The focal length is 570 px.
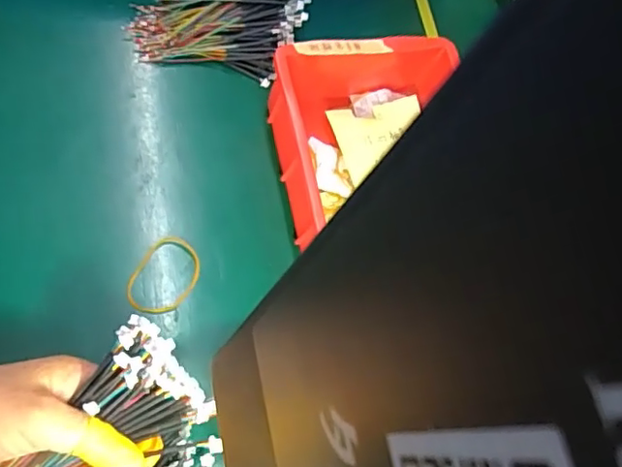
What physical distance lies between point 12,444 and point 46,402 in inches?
0.87

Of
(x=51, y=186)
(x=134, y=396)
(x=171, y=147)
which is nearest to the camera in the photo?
(x=134, y=396)

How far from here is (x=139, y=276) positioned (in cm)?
36.1

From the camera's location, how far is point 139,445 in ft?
0.917

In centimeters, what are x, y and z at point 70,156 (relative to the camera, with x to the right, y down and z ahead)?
(-17.1, -5.4, 37.9)

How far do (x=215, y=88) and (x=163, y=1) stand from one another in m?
0.086

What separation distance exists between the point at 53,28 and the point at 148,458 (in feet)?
1.062

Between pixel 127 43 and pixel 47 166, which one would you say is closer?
pixel 47 166

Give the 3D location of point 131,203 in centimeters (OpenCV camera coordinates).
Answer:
(-12.7, -2.0, 37.9)

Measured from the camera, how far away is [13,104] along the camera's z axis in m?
0.384

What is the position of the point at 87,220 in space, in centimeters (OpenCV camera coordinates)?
(-15.3, -0.9, 36.7)

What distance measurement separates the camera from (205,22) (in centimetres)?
43.8

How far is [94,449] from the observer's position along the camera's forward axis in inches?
10.22

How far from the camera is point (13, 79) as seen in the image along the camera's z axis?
39.2 cm

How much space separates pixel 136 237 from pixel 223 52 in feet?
0.548

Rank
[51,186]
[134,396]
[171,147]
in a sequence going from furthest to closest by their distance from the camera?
[171,147], [51,186], [134,396]

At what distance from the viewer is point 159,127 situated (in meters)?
0.407

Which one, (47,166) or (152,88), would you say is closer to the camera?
(47,166)

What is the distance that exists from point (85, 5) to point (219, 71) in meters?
0.118

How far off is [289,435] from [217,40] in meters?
0.309

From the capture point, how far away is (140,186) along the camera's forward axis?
384mm

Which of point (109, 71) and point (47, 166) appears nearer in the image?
point (47, 166)

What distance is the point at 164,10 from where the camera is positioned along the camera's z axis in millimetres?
437
